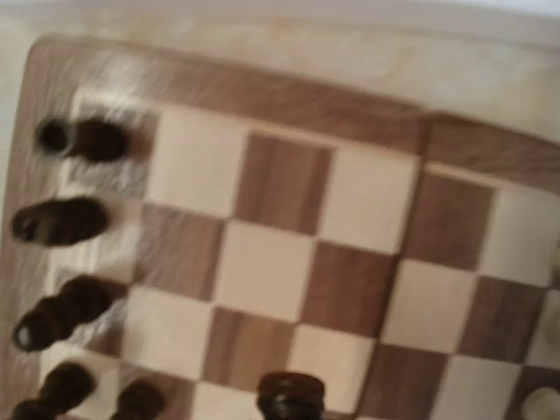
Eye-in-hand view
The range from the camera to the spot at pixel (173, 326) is 6.0 inches.
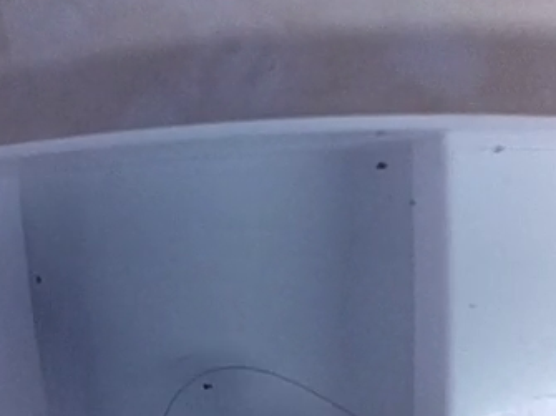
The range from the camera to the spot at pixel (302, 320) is 4.4 inches.
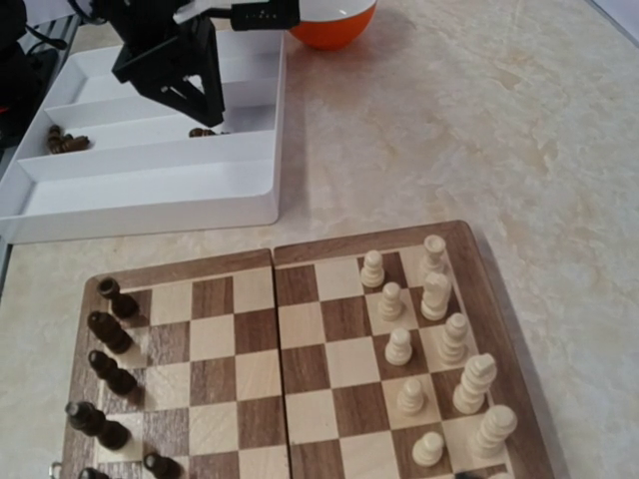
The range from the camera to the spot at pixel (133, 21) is 13.7 inches.
